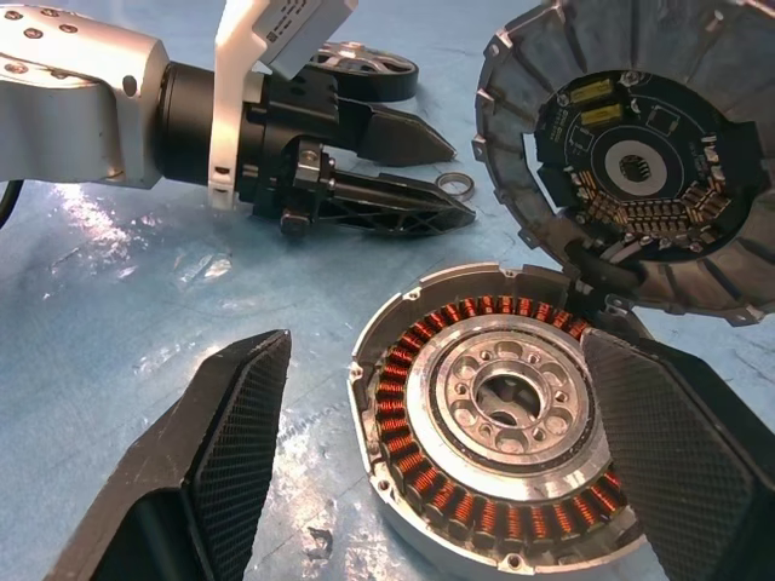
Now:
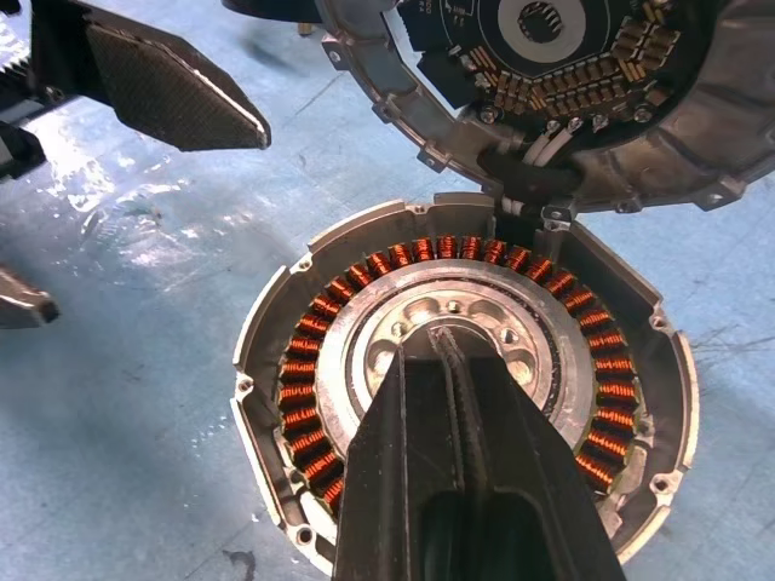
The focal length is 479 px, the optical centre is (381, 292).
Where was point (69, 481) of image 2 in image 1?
hidden
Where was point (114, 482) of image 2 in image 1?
hidden
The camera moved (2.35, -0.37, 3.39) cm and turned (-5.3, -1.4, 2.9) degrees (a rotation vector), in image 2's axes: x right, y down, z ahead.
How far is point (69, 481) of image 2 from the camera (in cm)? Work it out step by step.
In image 1: hidden, so can't triangulate
Estimated depth ≈ 12.8 cm
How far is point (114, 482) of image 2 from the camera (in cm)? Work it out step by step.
In image 1: hidden, so can't triangulate
Estimated depth ≈ 12.8 cm
